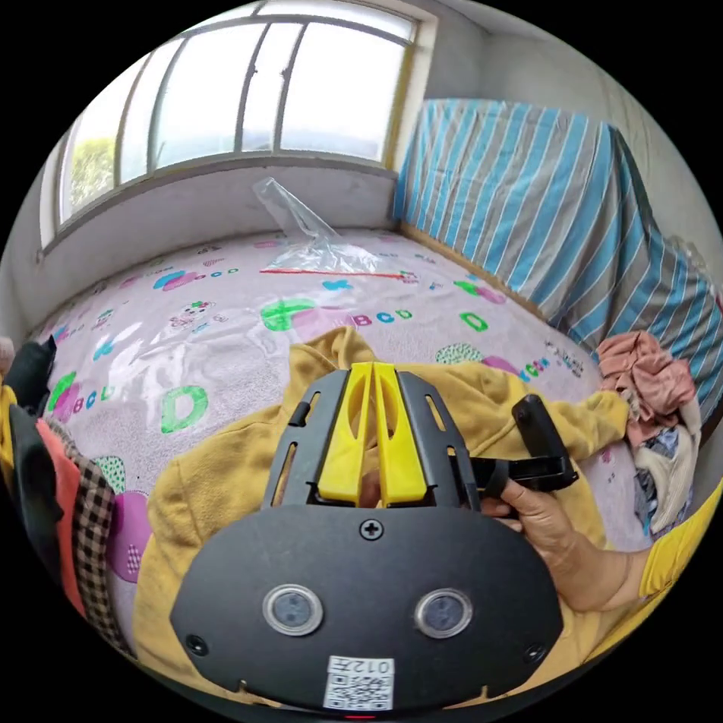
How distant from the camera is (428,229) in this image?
1.134 metres

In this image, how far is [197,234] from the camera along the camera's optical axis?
842mm

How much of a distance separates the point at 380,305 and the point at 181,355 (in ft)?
1.561

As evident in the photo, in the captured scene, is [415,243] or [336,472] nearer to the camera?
[336,472]

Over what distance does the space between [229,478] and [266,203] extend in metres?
1.062

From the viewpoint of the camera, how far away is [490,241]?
79.6 centimetres

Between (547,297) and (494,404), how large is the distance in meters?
0.760

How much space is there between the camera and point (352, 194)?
1.132m

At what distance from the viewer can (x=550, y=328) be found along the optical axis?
0.675m

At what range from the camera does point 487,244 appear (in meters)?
0.819

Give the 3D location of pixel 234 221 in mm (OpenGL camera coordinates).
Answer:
(-709, 784, -915)

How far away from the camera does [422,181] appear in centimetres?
101.3

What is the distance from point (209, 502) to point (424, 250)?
4.498 ft

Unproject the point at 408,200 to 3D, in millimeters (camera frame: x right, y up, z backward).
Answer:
(312, 1096, -1188)

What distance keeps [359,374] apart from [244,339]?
0.360 meters

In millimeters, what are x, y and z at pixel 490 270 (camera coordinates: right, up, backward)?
(613, 435, -851)

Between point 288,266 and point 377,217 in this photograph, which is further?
point 377,217

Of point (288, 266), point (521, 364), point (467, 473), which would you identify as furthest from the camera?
point (288, 266)

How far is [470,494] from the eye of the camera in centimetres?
5.9

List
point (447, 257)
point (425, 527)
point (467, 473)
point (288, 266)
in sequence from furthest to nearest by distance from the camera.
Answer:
point (447, 257)
point (288, 266)
point (467, 473)
point (425, 527)

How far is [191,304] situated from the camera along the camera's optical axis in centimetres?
45.4

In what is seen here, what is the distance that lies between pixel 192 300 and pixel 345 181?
117.6cm

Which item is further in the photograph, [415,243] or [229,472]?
[415,243]
